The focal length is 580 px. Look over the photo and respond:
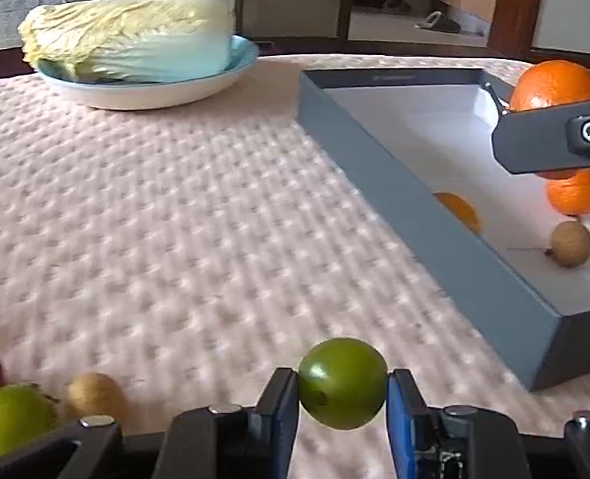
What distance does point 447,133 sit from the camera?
447 mm

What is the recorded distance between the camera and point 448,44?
2.734m

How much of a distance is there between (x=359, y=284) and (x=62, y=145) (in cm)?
24.9

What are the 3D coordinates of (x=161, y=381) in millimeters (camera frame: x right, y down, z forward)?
(-53, 56, 220)

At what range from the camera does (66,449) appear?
87mm

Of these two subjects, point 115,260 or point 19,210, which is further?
point 19,210

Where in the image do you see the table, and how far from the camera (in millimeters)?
[112,227], 311 millimeters

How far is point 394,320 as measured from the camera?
259 mm

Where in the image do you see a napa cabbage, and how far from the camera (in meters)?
(128,41), 0.455 meters

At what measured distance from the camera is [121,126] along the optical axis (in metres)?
0.429

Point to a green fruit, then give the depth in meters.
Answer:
(343, 394), 0.142 meters

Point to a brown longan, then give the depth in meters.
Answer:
[572, 243], 0.286 meters

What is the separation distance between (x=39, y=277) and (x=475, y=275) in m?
0.208

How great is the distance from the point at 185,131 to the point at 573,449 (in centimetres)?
38.1

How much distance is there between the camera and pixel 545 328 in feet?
0.669

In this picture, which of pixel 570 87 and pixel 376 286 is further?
pixel 376 286

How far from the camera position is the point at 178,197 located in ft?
1.118

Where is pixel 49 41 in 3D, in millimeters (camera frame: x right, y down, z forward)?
(-220, -174, 460)

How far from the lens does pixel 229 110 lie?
0.465 meters

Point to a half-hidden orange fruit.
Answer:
(458,210)

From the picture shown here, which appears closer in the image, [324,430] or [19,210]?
[324,430]

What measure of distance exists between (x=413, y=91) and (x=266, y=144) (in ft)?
0.464
